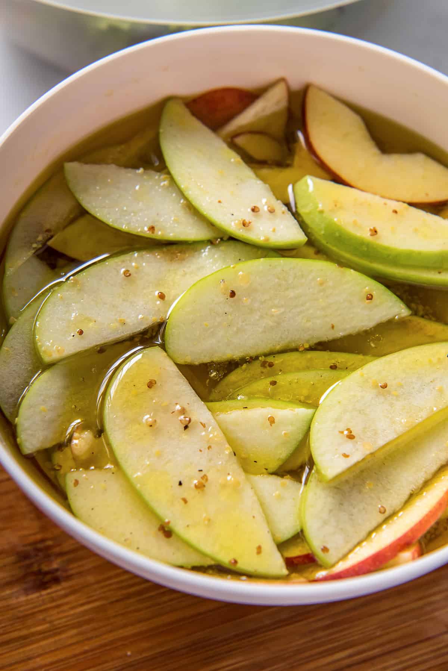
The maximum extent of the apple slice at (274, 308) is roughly 0.07 meters.
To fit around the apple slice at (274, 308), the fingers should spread 0.03 meters.
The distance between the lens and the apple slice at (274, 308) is 0.27 meters.
